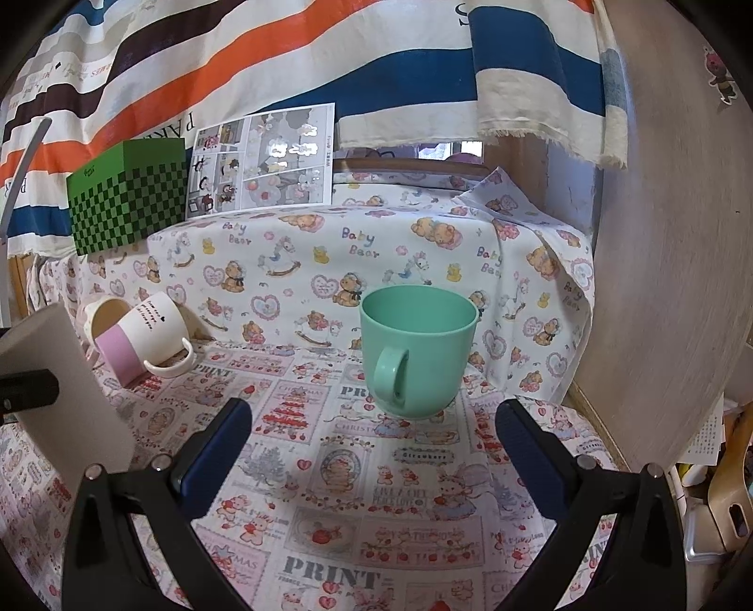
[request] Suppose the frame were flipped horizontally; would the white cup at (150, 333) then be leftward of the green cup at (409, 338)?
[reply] No.
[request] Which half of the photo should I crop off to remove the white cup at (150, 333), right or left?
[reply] Left.
